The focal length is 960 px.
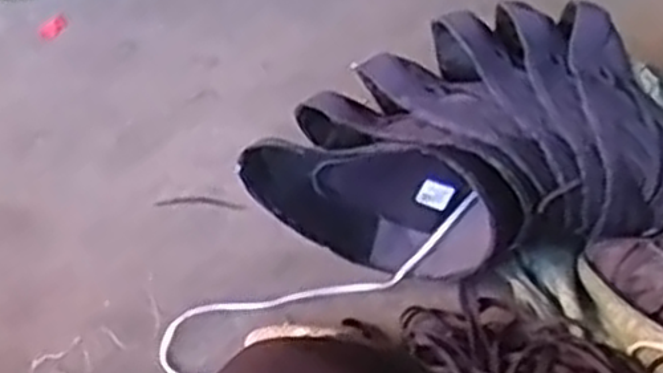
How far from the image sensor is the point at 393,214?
916 mm

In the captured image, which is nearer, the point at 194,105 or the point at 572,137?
the point at 572,137

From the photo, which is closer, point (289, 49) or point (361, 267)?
point (361, 267)

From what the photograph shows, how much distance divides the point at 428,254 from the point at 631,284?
0.182m

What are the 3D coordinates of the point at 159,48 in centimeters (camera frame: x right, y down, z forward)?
(-18.7, -15.1, 103.5)

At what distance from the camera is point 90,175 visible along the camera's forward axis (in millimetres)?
938

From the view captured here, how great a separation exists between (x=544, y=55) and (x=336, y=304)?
289 millimetres

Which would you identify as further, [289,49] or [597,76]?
[289,49]

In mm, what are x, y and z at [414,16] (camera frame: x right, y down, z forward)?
(93, -193, 1099)

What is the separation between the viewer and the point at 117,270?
88.2cm

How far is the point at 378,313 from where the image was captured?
0.887 metres

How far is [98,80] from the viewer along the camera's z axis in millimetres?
1005

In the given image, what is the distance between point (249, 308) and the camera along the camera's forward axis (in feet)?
2.869

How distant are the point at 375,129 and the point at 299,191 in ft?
0.309

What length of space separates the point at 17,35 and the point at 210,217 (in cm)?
31.1

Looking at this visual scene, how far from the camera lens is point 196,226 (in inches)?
36.04

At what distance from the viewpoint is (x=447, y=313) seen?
89.7 centimetres

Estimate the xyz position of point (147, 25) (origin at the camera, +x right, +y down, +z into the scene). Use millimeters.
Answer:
(-203, -178, 1047)

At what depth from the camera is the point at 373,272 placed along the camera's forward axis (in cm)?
91.7

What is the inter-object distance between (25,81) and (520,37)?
505 mm

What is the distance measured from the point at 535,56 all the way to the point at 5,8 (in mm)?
573
